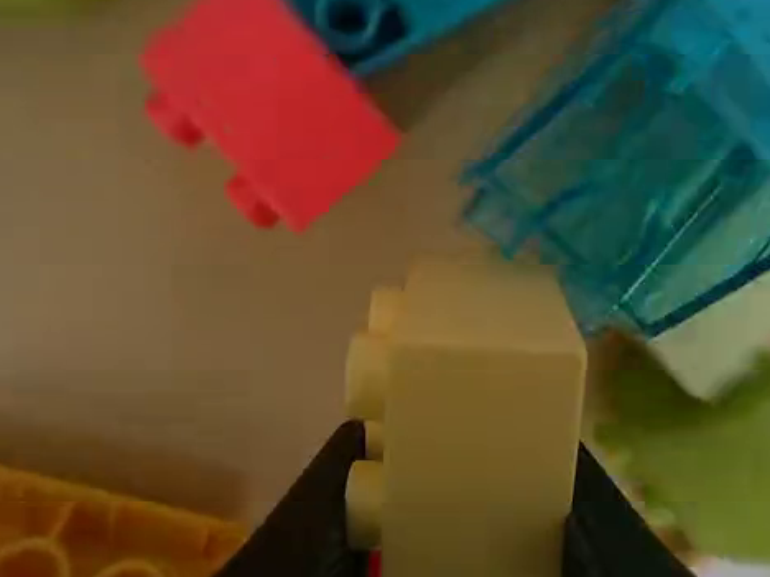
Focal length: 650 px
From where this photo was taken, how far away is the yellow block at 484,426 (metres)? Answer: about 0.061 metres
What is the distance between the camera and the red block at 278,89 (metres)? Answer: about 0.076 metres
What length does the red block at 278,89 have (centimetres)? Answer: about 2.8 centimetres
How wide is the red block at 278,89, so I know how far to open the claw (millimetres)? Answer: about 17 millimetres
